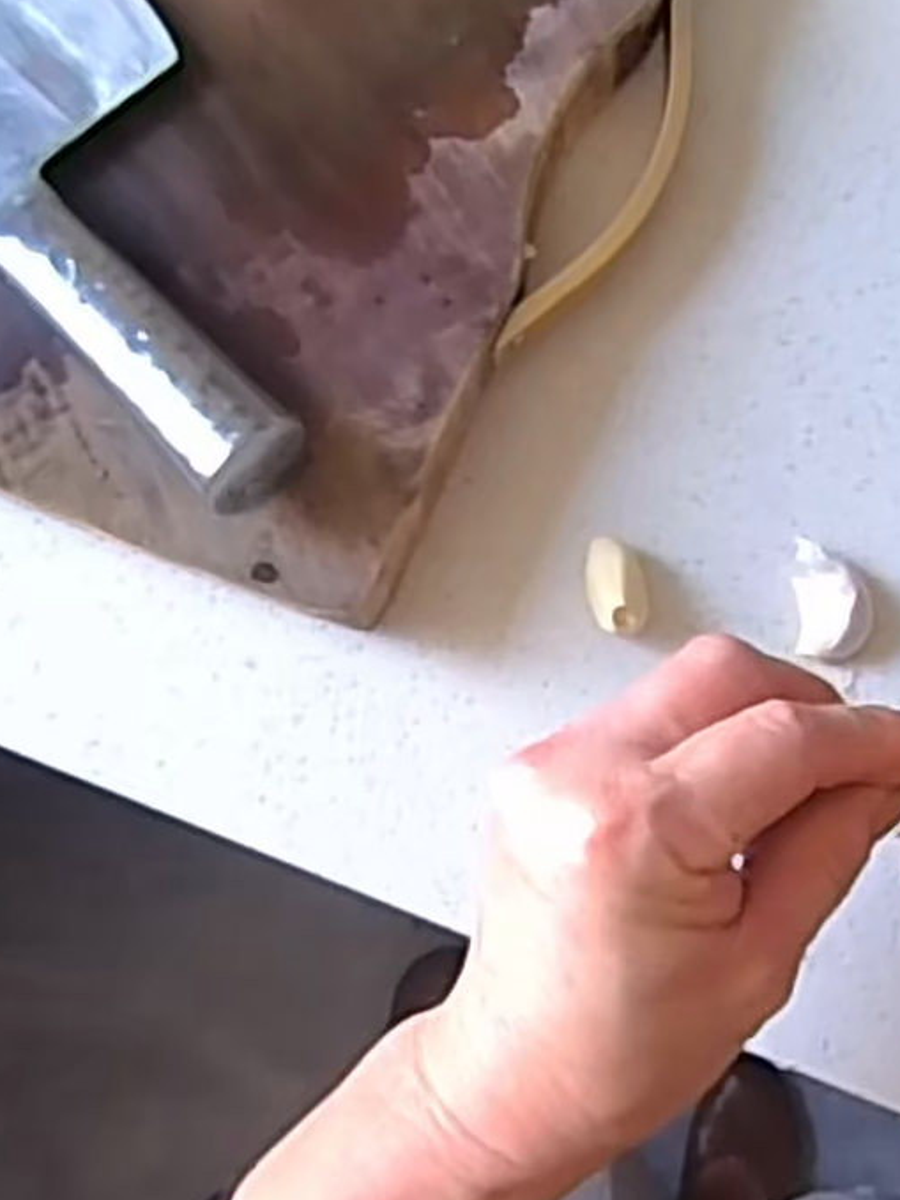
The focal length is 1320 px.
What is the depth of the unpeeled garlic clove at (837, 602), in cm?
38.3
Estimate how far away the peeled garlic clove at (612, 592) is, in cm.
38.1
